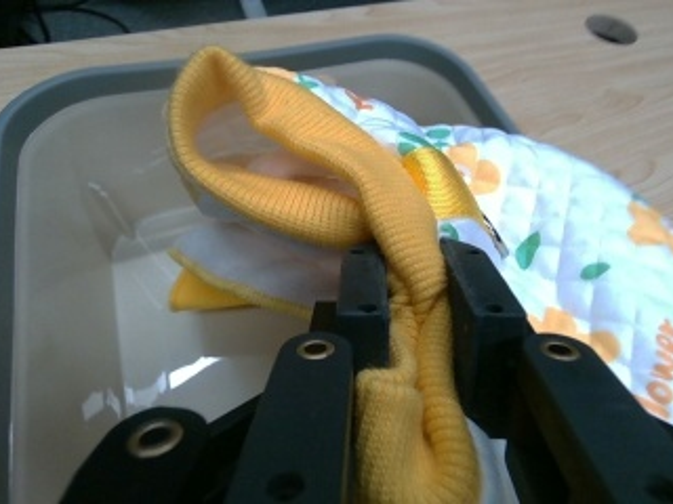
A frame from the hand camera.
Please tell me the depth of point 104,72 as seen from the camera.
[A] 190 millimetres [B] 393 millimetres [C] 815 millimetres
A
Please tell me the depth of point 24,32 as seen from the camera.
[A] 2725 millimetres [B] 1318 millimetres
B
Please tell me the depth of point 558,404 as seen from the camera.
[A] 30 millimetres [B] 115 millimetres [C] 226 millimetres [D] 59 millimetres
D
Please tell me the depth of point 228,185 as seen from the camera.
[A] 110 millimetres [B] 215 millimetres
A
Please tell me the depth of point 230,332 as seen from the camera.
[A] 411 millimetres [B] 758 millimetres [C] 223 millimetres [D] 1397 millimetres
C
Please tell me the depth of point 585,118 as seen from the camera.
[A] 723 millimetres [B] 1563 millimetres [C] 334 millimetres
C
